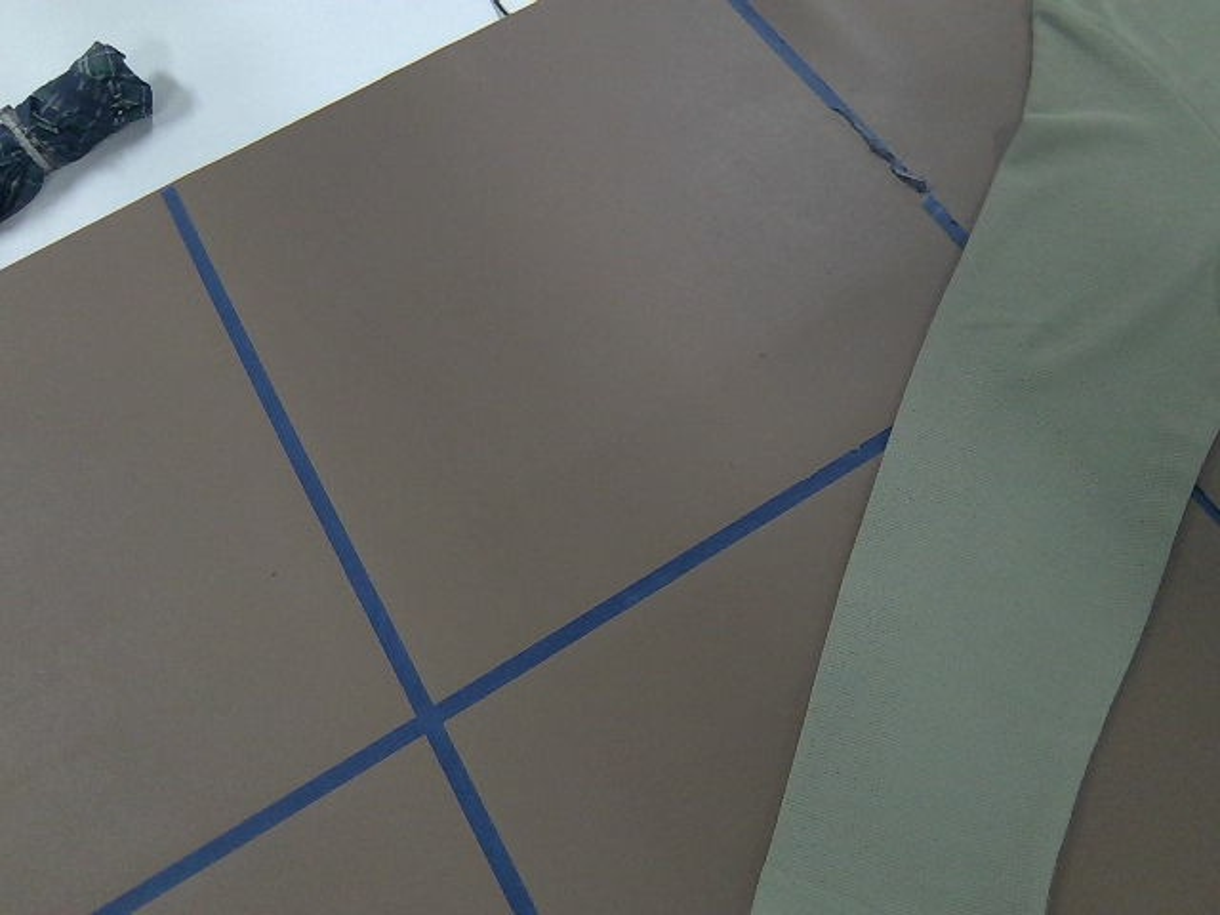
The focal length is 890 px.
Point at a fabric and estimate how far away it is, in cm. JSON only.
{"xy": [1060, 410], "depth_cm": 48.4}
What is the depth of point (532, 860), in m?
0.420
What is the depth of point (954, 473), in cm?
47.5
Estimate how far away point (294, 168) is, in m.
0.585
